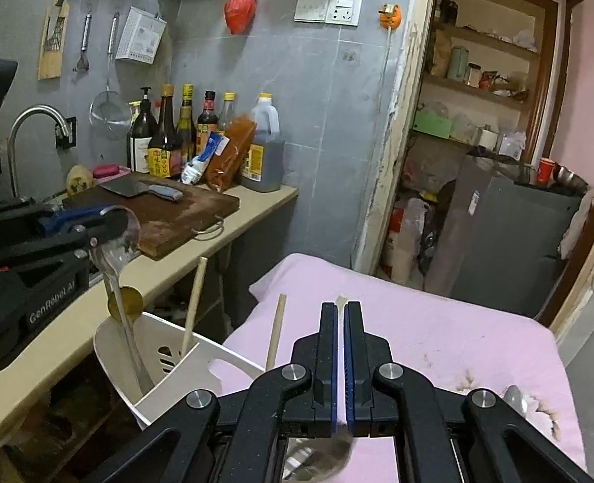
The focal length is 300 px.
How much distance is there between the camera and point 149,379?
0.206 m

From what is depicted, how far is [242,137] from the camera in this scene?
2.332 feet

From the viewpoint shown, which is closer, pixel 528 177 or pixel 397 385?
pixel 397 385

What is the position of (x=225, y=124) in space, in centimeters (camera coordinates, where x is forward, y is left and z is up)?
(80.6, 21.0, 32.9)

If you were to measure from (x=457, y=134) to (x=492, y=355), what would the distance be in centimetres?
170.0

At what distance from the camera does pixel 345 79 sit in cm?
66.5

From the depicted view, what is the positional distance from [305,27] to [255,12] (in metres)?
0.166

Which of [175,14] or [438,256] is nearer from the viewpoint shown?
[175,14]

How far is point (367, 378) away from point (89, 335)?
36.9cm

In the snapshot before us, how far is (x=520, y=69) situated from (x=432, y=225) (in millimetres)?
1263

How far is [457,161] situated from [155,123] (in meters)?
1.728

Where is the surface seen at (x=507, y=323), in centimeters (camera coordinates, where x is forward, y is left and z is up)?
(39.2, -33.6, -13.8)

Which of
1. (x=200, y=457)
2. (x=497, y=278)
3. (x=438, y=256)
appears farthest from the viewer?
(x=438, y=256)

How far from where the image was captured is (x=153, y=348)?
8.44 inches

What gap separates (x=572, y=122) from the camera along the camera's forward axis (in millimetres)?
982

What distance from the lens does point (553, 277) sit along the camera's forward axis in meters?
0.941

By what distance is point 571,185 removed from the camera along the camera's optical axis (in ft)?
2.753

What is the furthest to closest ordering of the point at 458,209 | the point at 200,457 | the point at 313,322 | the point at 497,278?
the point at 458,209
the point at 497,278
the point at 313,322
the point at 200,457

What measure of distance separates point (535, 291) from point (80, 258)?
1444mm

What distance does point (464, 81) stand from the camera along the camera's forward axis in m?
1.495

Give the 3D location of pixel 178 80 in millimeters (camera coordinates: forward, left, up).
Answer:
(841, 403, 518)

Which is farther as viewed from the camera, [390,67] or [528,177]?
[528,177]

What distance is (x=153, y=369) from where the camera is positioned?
21.8cm
